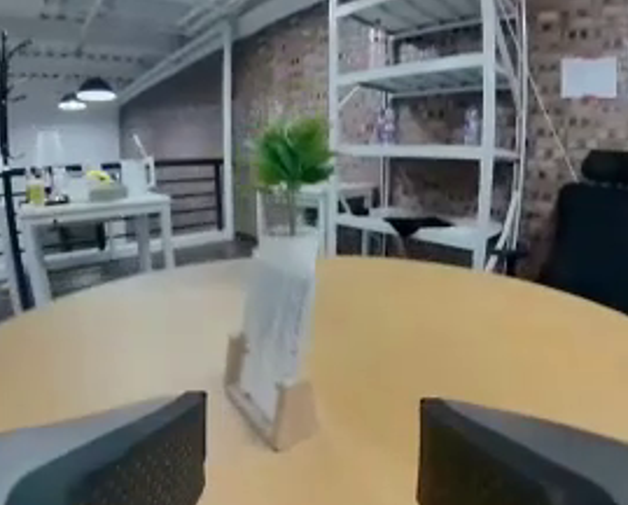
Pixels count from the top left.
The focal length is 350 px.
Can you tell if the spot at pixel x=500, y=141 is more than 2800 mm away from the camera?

no

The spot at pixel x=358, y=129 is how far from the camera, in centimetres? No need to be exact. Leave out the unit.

287

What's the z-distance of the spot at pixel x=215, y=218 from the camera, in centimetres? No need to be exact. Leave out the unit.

476

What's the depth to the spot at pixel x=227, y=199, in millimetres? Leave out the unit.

4493

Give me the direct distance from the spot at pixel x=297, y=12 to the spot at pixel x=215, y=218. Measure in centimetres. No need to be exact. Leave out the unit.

282

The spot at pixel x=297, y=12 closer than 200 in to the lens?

yes

